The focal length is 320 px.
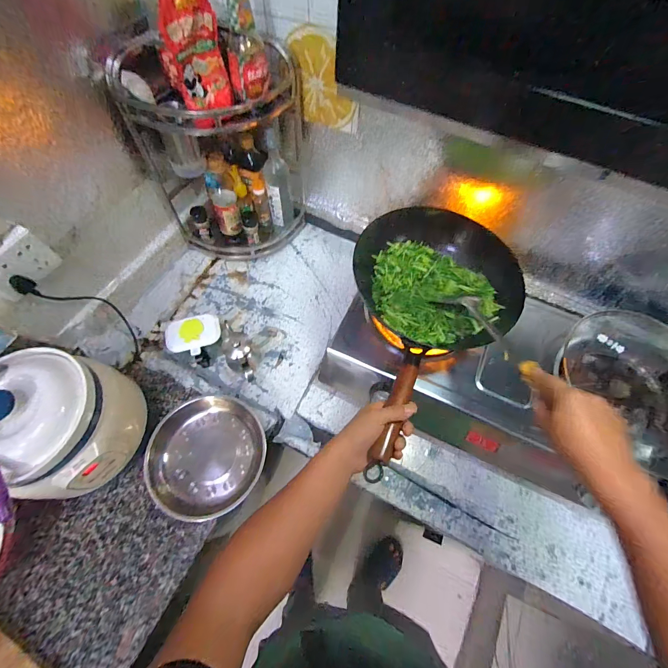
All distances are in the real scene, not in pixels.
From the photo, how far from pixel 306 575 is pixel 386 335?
3.386 feet

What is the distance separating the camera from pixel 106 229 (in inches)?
27.21

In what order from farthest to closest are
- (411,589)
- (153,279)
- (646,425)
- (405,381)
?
(411,589) > (153,279) > (646,425) > (405,381)

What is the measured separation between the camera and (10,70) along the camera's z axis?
1.504 feet

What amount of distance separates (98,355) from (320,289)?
0.545 m

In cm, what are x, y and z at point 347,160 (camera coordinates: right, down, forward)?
(3.2, -40.9, 76.0)

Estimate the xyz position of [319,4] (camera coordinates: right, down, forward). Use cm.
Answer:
(-2.4, -54.6, 53.5)

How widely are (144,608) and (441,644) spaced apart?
1.077 m

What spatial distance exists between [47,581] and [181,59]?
2.950 ft

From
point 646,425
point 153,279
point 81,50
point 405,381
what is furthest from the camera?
point 153,279

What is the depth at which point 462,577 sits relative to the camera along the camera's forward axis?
1.169 m

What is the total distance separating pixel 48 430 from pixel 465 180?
87.0cm

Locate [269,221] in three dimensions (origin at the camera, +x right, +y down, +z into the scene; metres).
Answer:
(-0.180, -0.313, 0.900)

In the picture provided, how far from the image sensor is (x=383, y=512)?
1.300m

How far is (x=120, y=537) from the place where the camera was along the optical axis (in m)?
0.594

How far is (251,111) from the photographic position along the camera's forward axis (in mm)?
632

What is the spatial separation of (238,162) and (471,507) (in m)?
0.931

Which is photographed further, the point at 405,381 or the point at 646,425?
the point at 646,425

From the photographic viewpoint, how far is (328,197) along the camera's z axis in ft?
2.847

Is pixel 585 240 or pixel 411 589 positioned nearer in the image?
pixel 585 240

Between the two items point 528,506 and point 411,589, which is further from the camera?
point 411,589

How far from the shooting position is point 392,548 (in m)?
1.204

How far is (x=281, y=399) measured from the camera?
2.426 ft
